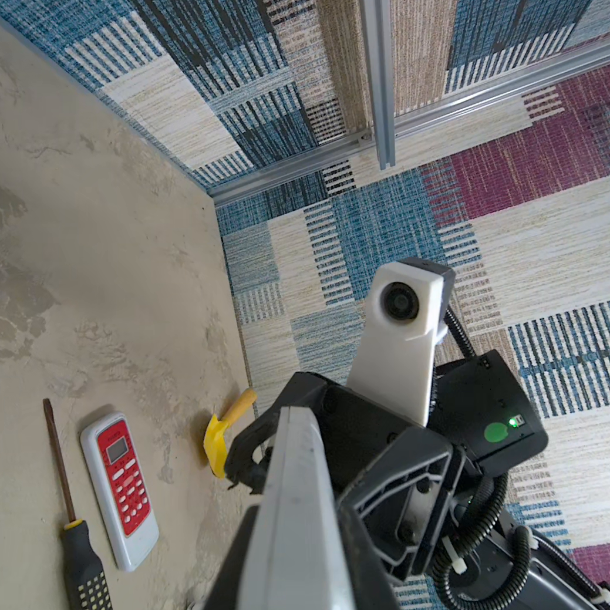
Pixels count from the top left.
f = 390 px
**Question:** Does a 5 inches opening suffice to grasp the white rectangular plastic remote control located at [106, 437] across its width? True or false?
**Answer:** true

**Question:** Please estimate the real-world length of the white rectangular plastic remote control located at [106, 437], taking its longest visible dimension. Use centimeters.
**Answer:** 13.6 centimeters

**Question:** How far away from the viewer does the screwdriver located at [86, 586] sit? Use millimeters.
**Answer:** 311 millimeters

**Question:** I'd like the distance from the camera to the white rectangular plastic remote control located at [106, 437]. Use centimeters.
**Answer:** 37.8 centimeters

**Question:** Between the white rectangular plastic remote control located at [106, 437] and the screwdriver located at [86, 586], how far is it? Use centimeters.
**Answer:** 11.2 centimeters

